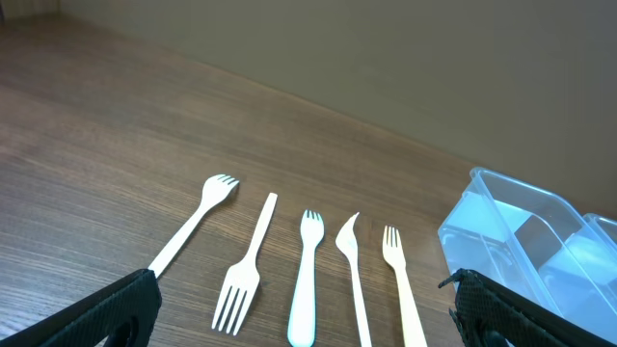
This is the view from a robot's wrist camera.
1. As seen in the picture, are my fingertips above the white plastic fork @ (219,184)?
No.
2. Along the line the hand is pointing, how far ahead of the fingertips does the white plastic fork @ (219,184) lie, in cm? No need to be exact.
22 centimeters.
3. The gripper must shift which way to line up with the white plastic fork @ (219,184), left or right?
Left.
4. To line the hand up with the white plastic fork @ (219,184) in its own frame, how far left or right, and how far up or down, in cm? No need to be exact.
Left by 10 centimeters and down by 9 centimeters.
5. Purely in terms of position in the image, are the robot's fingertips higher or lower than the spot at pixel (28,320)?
Higher.
